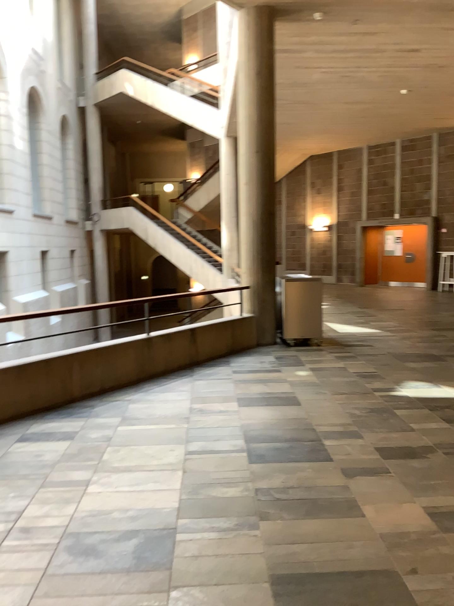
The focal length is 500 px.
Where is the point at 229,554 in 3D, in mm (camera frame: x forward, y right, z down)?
(2475, 17, 1266)

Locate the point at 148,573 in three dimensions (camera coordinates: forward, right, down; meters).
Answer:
(2.36, -0.36, 1.29)

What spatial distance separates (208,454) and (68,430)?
4.20ft

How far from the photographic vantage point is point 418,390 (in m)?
4.95

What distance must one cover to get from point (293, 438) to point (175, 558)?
5.41ft

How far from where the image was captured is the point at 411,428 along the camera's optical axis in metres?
4.03

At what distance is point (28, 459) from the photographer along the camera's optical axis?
3.63 m

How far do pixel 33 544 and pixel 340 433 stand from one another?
7.74 feet

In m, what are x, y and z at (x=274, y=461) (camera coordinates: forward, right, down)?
(3.49, 0.33, 1.14)

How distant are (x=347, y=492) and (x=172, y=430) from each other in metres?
1.60

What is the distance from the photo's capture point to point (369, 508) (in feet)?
9.32

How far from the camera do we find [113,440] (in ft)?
12.9

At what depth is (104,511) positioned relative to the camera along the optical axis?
2902mm

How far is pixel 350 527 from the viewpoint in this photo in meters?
2.66

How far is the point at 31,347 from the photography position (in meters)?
4.77

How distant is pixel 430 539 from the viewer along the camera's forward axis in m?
2.54
